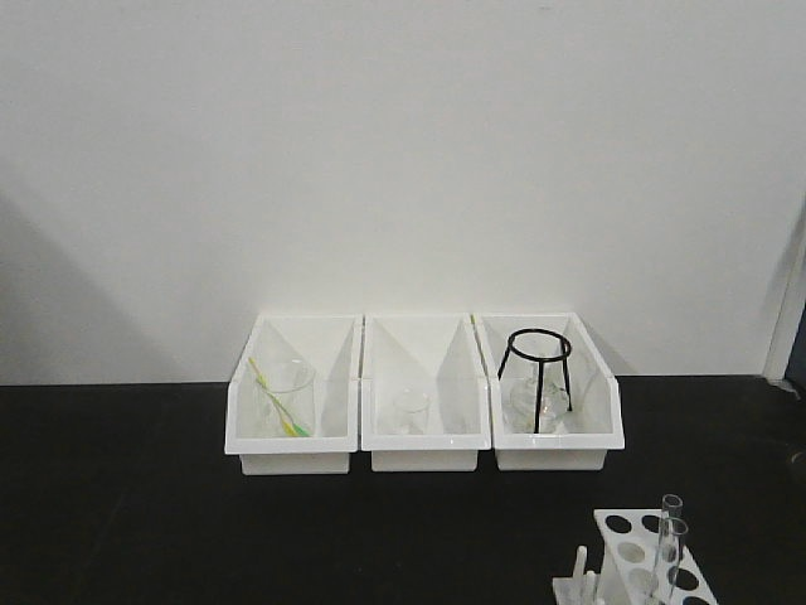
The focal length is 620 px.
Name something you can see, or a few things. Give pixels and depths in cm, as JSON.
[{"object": "yellow green stirring stick", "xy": [291, 429], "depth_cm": 83.0}, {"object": "clear round glass flask", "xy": [553, 400], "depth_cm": 85.2}, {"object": "black wire tripod stand", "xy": [510, 348], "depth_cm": 92.0}, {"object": "large glass beaker", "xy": [281, 388], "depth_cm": 92.7}, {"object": "small glass beaker", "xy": [411, 407], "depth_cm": 88.0}]
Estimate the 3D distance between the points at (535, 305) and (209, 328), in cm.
48.3
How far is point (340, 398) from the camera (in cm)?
90.6
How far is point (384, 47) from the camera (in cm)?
76.7
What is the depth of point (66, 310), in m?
0.898
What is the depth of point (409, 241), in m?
0.872
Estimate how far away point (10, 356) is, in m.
0.918
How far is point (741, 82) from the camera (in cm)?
79.3
